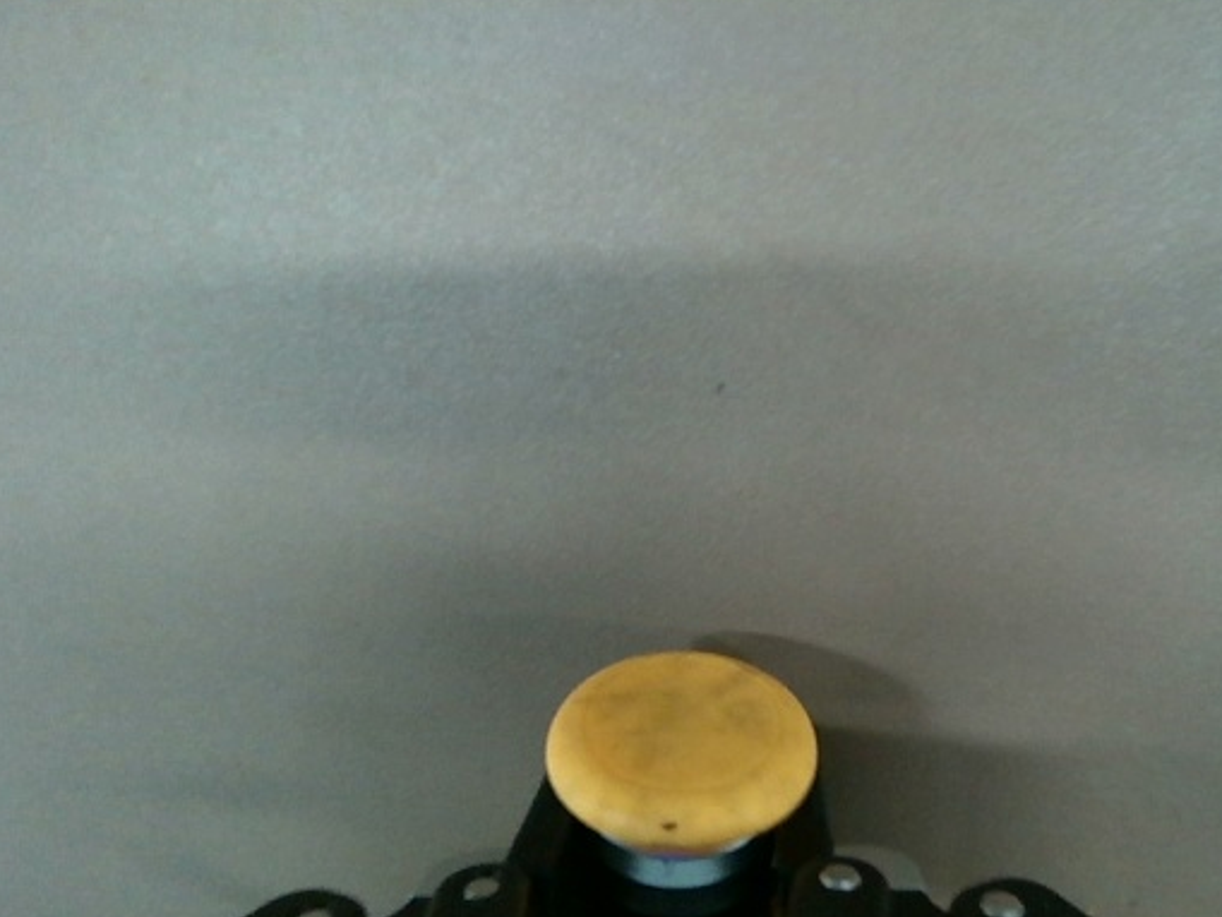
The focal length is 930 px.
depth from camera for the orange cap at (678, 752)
12.9 cm.
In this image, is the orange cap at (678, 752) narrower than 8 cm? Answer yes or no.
Yes.
